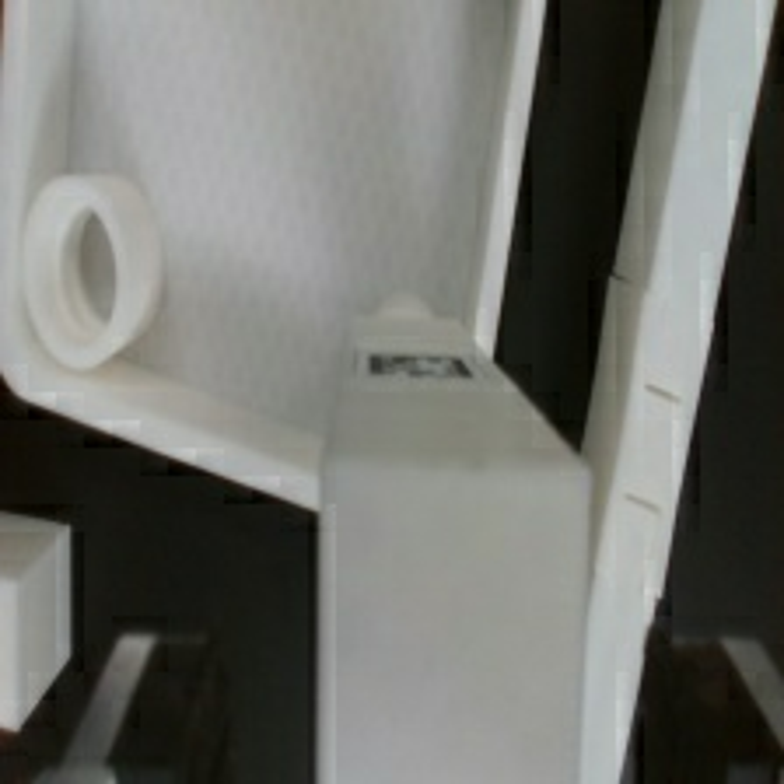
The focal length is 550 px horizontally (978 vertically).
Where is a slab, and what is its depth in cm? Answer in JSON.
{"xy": [299, 159], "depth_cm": 18.9}
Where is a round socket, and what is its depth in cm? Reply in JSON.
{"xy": [96, 274], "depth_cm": 19.1}
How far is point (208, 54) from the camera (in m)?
0.186
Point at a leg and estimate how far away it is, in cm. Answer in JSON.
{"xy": [456, 561], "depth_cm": 6.4}
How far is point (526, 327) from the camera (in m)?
0.195
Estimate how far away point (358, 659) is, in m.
0.065
